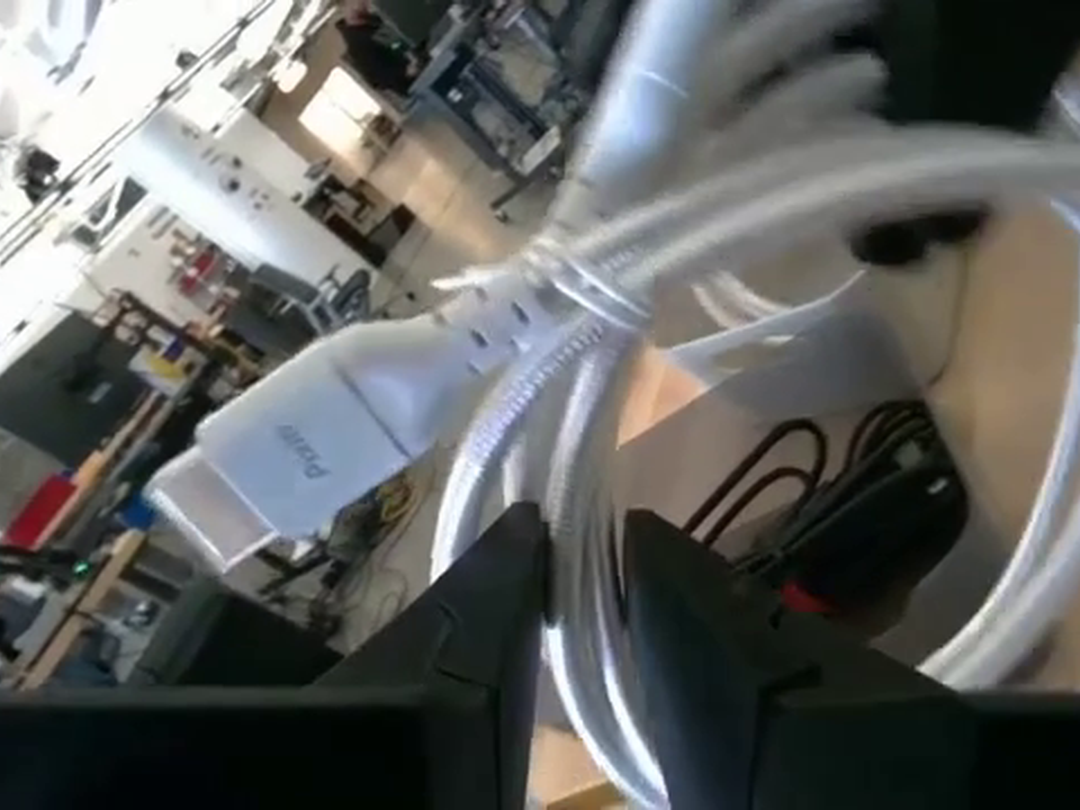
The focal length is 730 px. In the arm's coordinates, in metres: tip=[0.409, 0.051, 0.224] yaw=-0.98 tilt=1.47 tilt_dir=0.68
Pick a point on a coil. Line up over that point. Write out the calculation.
Coil: pixel (565, 487)
Spot straight below the gripper: (584, 538)
Gap right in the picture ≈ 0.004 m
Gap up in the picture ≈ -0.001 m
Picture right, in the arm's axes = (cos(yaw), sin(yaw)) = (cos(-0.98), sin(-0.98)) = (0.557, -0.830)
Picture up, in the arm's axes = (-sin(yaw), cos(yaw)) = (0.830, 0.557)
Move = gap right × picture right + gap up × picture up = 0.004 × (0.557, -0.830) + (-0.001) × (0.830, 0.557) = (0.001, -0.004) m
Target = tip + move = (0.409, 0.051) + (0.001, -0.004) = (0.410, 0.047) m
Distance to move = √(0.001² + (-0.004)²) = 0.004 m
Lined up before the move (within 0.02 m)? 0.004 < 0.02, so yes
